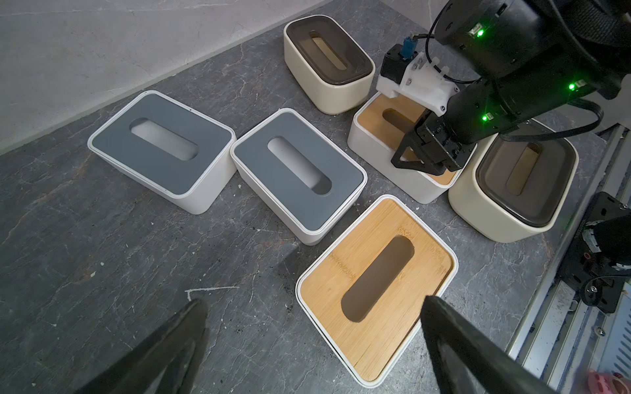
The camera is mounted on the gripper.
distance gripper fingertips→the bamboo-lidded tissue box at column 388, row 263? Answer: The separation between the fingertips and the bamboo-lidded tissue box at column 388, row 263 measures 19.4cm.
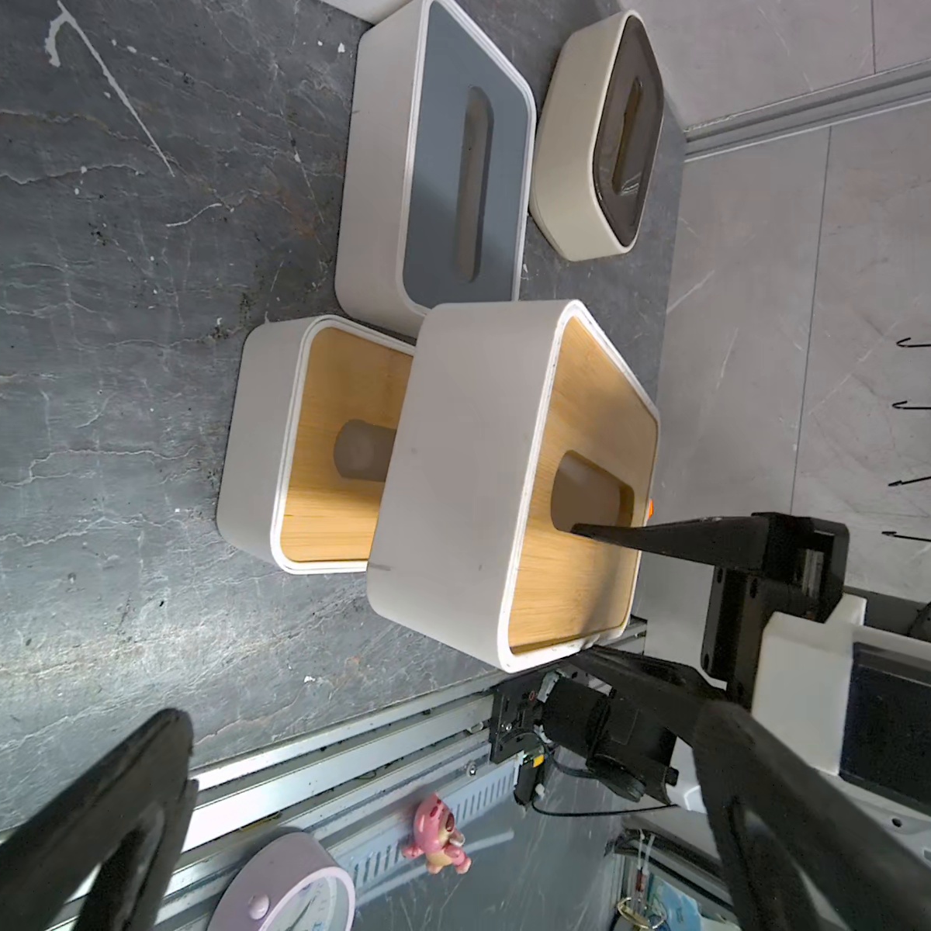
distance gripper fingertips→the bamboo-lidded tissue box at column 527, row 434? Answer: The separation between the fingertips and the bamboo-lidded tissue box at column 527, row 434 measures 9.1cm.
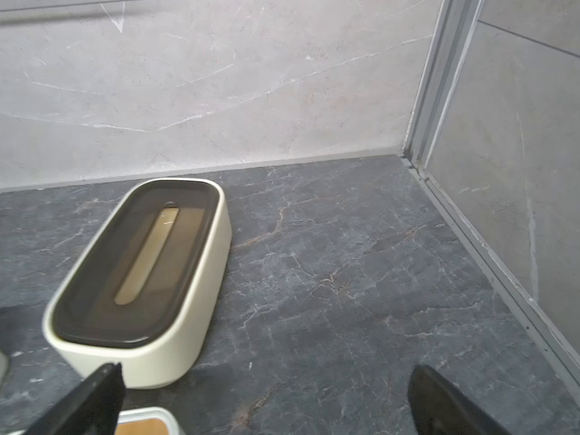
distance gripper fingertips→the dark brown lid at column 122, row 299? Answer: The separation between the fingertips and the dark brown lid at column 122, row 299 measures 19.4cm.
